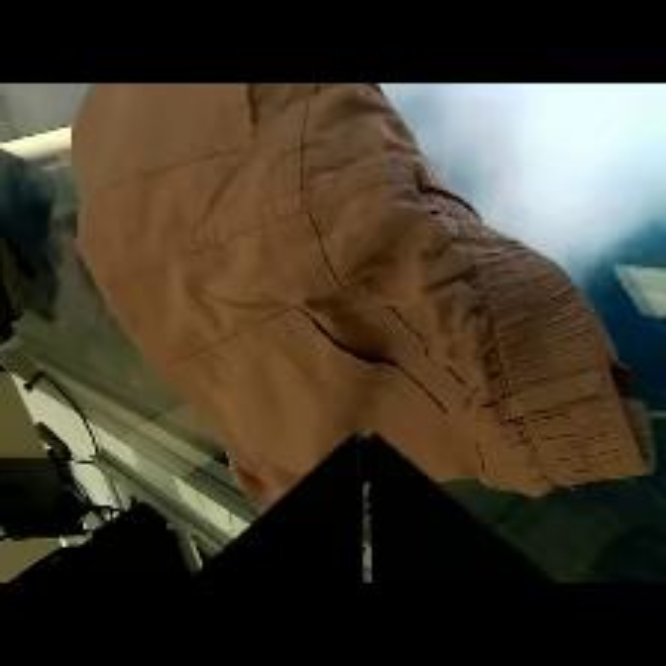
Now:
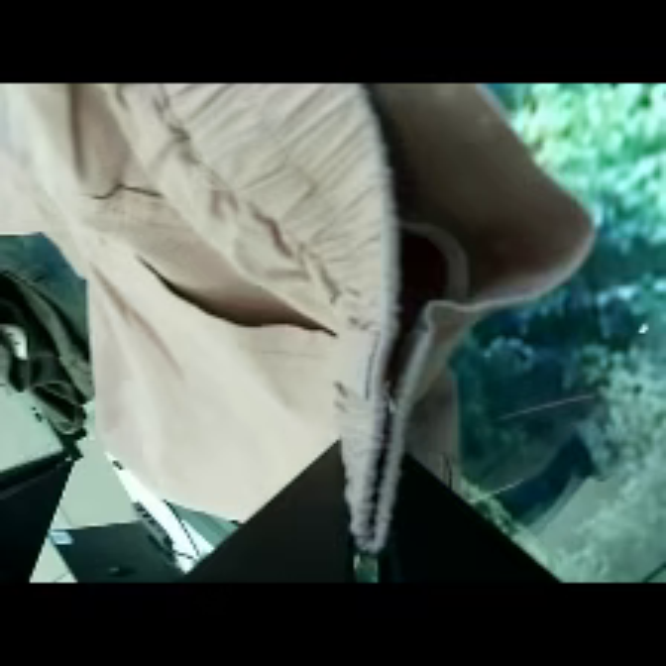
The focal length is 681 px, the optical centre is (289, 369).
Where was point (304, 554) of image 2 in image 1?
on the gripper
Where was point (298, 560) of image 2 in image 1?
on the gripper
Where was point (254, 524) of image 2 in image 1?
on the gripper
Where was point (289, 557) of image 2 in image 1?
on the gripper
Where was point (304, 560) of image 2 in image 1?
on the gripper
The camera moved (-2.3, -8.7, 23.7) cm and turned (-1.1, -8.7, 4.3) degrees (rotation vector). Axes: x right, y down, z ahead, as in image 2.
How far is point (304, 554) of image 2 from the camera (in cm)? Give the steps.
Match in image 1: it moves with the camera, so can't triangulate
Estimated depth ≈ 10.5 cm
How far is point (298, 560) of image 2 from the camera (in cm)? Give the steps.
Match in image 1: it moves with the camera, so can't triangulate
Estimated depth ≈ 10.4 cm
